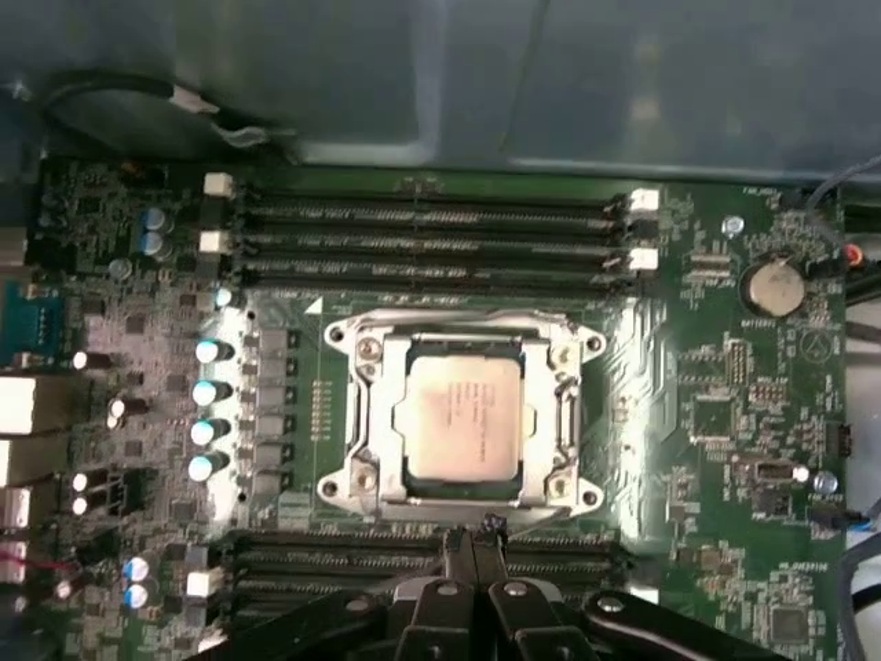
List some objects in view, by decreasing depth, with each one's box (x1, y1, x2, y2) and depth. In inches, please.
1. green motherboard: [26, 161, 849, 660], 8.0 in
2. black RAM slot: [244, 244, 629, 274], 8.0 in
3. metal CPU socket bracket: [317, 308, 607, 525], 7.8 in
4. cylindrical capacitor: [140, 207, 173, 234], 7.7 in
5. cylindrical capacitor: [140, 231, 173, 260], 7.7 in
6. silver CPU processor: [317, 308, 607, 525], 7.6 in
7. cylindrical capacitor: [195, 339, 234, 365], 7.6 in
8. cylindrical capacitor: [191, 380, 233, 406], 7.6 in
9. black cable: [836, 499, 881, 661], 7.6 in
10. cylindrical capacitor: [190, 419, 231, 446], 7.6 in
11. cylindrical capacitor: [187, 452, 230, 482], 7.5 in
12. black cable: [805, 154, 881, 248], 7.4 in
13. cylindrical capacitor: [72, 351, 113, 370], 7.4 in
14. cylindrical capacitor: [123, 556, 150, 583], 7.4 in
15. cylindrical capacitor: [109, 397, 149, 419], 7.4 in
16. cylindrical capacitor: [123, 584, 149, 610], 7.4 in
17. cylindrical capacitor: [72, 489, 109, 516], 7.4 in
18. cylindrical capacitor: [72, 468, 109, 493], 7.4 in
19. black cable: [36, 70, 260, 157], 5.7 in

